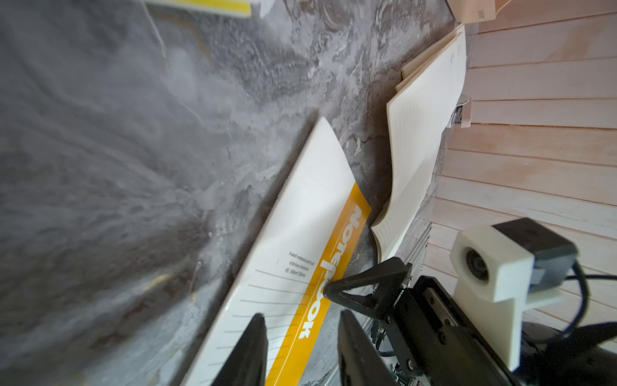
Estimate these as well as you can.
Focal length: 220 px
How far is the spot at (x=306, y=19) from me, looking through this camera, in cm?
11.1
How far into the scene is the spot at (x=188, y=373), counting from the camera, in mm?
108
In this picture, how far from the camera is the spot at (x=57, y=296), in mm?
65
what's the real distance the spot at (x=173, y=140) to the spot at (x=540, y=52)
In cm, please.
72.1
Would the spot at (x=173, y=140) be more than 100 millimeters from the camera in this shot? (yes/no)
No.
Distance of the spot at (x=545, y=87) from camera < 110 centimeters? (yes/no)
Yes.
